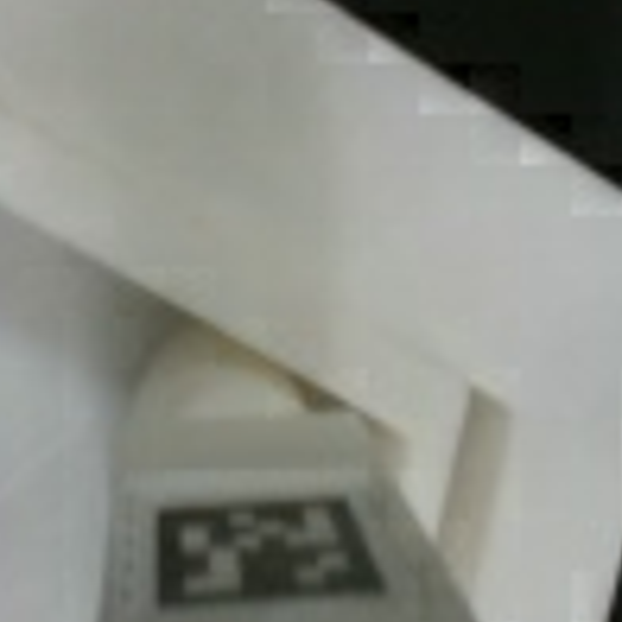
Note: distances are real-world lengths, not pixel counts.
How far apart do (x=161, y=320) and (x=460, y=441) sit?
0.155 feet

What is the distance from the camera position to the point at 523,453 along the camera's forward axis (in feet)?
0.457

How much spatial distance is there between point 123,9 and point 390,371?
0.043 m

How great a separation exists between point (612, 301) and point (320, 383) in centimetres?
4.0

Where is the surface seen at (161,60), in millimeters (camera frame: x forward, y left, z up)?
(122, 18, 17)

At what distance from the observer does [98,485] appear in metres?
0.156

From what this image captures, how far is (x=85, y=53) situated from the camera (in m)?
0.120

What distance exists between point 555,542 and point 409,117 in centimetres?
4.0

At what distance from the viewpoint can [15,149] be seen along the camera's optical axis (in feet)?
0.395

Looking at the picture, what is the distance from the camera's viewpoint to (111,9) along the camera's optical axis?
0.120m

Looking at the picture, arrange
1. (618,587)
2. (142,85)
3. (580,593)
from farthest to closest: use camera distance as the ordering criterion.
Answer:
1. (618,587)
2. (580,593)
3. (142,85)

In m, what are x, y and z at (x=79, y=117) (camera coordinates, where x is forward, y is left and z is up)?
(0.121, 0.028, 0.013)

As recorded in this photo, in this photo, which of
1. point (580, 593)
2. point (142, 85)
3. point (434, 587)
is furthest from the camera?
point (580, 593)

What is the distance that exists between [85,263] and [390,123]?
0.050 m

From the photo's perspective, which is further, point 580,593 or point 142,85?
point 580,593

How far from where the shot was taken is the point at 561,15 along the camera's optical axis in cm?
16.3

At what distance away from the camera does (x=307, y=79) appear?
126 mm

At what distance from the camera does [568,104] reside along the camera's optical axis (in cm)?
16.5

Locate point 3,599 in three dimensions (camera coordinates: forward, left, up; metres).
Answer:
(0.155, 0.049, -0.026)

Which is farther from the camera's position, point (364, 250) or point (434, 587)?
point (364, 250)

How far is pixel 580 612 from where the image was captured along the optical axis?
143 mm
